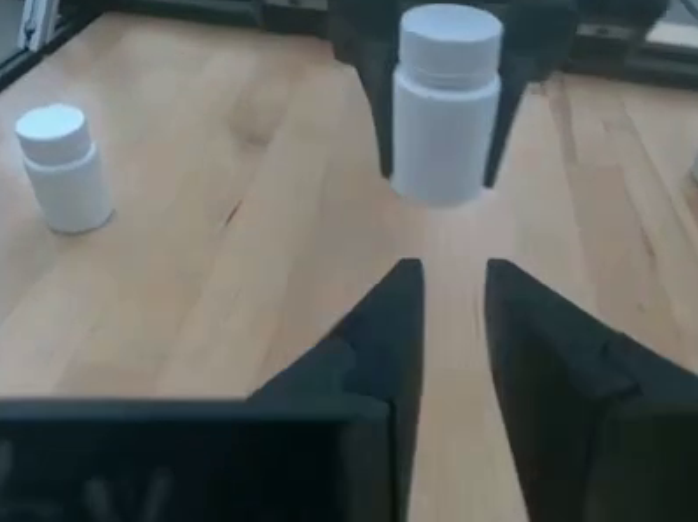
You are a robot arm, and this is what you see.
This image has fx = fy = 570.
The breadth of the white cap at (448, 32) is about 3.4 centimeters.
